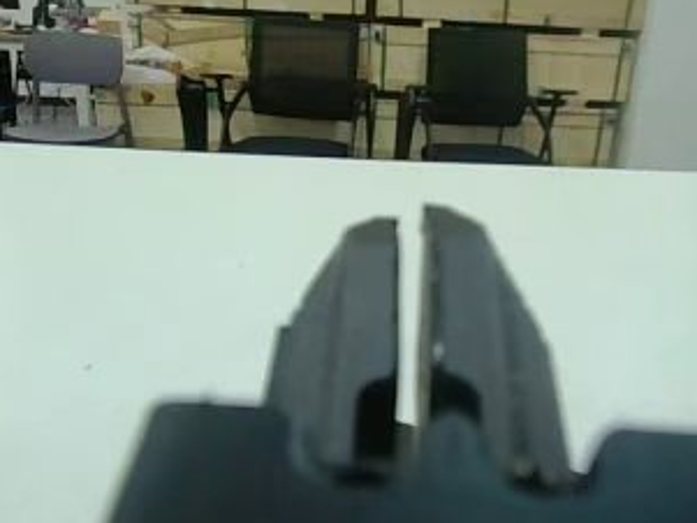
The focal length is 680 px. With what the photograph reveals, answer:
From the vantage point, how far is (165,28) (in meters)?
3.181

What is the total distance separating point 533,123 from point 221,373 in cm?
284.8

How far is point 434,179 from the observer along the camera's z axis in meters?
0.664

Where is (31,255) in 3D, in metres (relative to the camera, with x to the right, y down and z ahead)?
(-0.187, -0.003, 0.421)

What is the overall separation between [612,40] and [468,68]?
0.640 m

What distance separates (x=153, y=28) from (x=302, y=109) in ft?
2.742

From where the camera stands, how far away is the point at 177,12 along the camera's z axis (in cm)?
317.0

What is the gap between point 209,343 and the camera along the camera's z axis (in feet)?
1.009

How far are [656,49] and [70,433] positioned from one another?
2.870 meters

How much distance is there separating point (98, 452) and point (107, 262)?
0.666 ft

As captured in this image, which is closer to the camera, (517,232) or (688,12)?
(517,232)

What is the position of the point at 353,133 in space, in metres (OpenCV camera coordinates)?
(0.023, -0.550, 2.961)

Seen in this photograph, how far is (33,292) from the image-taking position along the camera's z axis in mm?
362

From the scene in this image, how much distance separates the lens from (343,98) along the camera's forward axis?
289.3 centimetres

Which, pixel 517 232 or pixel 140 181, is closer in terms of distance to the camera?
pixel 517 232

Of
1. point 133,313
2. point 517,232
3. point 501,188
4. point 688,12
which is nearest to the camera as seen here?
point 133,313

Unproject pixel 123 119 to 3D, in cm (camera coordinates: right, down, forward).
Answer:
(-93.6, -59.5, 298.2)

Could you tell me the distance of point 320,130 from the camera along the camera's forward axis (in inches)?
117.44

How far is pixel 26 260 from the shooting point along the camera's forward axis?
1.347ft

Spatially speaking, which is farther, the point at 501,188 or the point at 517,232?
the point at 501,188

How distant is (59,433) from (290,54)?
2.785 meters

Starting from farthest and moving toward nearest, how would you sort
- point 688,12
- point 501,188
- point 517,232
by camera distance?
1. point 688,12
2. point 501,188
3. point 517,232

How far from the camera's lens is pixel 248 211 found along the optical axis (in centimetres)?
53.0
